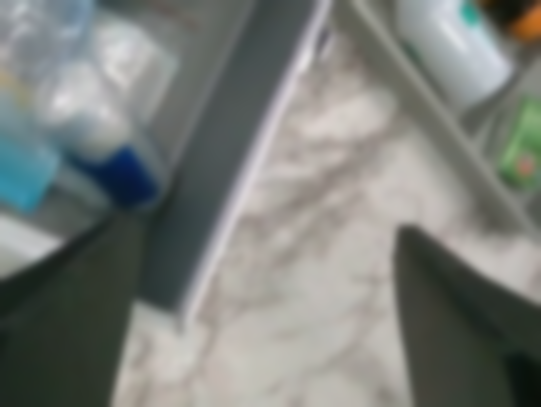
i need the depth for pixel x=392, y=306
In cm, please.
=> 40
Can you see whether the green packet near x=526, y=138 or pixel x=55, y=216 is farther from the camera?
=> green packet near x=526, y=138
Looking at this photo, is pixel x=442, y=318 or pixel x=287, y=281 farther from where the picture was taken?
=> pixel x=287, y=281
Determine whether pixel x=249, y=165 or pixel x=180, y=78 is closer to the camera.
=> pixel x=249, y=165
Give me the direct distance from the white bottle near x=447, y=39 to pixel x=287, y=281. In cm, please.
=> 17
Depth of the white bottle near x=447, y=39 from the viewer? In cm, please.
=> 38
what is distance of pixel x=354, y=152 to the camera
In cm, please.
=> 40
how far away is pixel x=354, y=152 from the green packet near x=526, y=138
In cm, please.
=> 12
